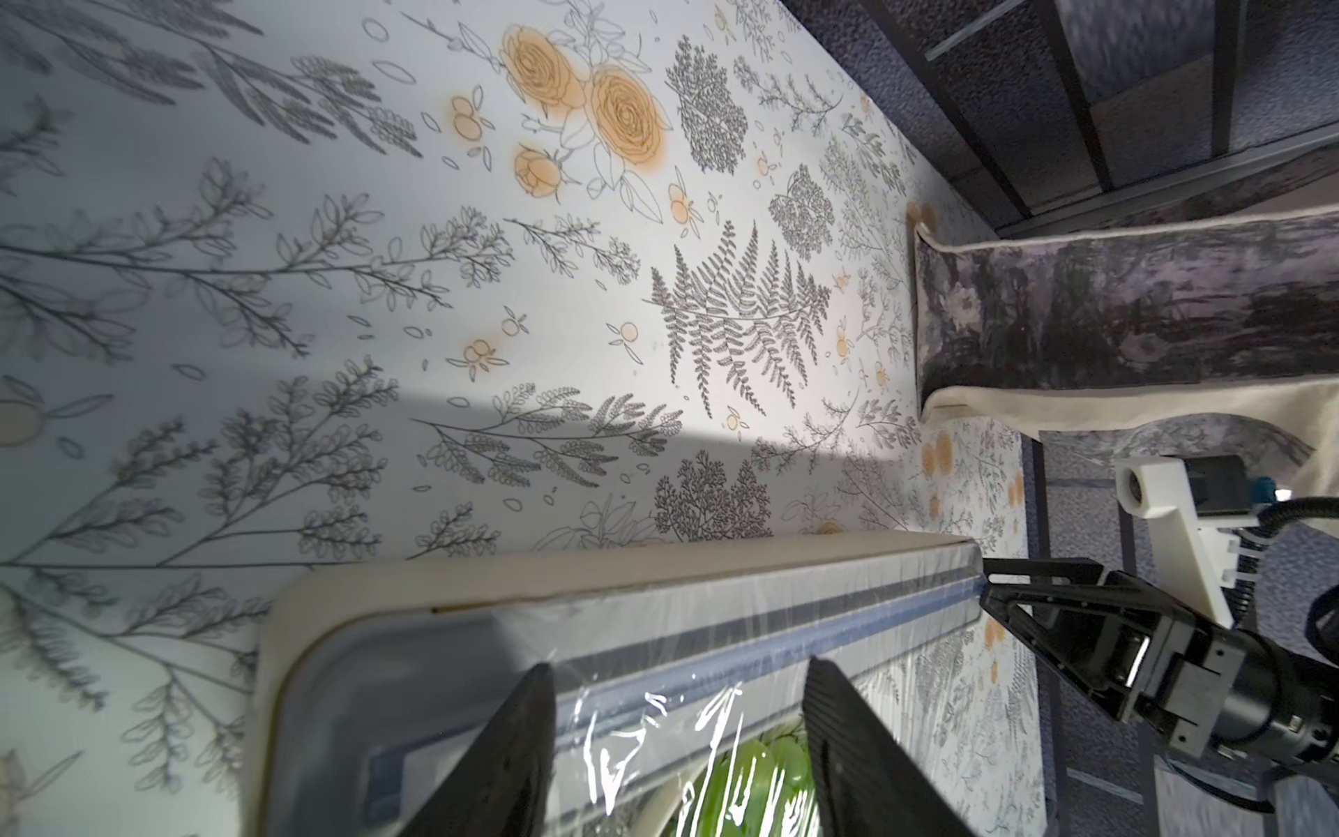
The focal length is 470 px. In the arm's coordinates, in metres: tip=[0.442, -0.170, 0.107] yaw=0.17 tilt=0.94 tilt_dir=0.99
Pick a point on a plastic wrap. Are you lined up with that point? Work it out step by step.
Plastic wrap: pixel (830, 605)
Spot straight below the gripper: (612, 655)
Error right in the picture ≈ 0.100 m
Error up in the picture ≈ -0.004 m
Picture right, in the arm's axes = (cos(yaw), sin(yaw)) = (cos(0.17), sin(0.17)) = (0.986, 0.169)
Picture up, in the arm's axes = (-sin(yaw), cos(yaw)) = (-0.169, 0.986)
Move = error right * picture right + error up * picture up = 0.100 * (0.986, 0.169) + (-0.004) * (-0.169, 0.986) = (0.099, 0.013) m
New position = tip + move = (0.442, -0.170) + (0.099, 0.013) = (0.541, -0.157) m
Distance to move = sqrt(0.099^2 + 0.013^2) = 0.100 m
Lined up (within 0.02 m)? 0.100 >= 0.02, so no
